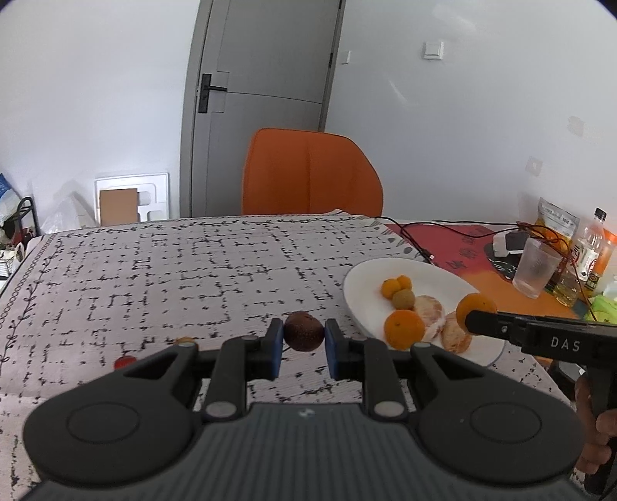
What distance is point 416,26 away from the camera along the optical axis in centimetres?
89.7

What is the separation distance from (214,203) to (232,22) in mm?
1120

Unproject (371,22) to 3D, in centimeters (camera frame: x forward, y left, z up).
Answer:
(114.2, -35.9, 128.8)

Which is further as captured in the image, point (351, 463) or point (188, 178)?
point (188, 178)

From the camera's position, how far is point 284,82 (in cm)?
147.7

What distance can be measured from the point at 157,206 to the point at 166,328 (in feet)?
4.927

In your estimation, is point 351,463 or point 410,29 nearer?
point 351,463

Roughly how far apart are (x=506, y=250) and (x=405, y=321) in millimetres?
497

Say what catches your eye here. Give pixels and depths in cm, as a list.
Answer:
- brown fruit (304, 336): 13.8 cm

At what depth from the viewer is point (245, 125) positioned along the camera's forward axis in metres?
1.523

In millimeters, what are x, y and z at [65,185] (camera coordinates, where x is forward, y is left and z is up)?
(1196, 1412, 423)

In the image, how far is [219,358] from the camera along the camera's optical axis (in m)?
0.083

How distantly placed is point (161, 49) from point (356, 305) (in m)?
1.643

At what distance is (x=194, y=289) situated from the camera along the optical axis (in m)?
0.315

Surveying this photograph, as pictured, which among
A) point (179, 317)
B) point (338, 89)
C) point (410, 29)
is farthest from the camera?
point (338, 89)

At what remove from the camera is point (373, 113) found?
128.2 centimetres

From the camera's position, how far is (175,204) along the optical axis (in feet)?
5.159

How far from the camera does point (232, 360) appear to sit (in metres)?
0.082
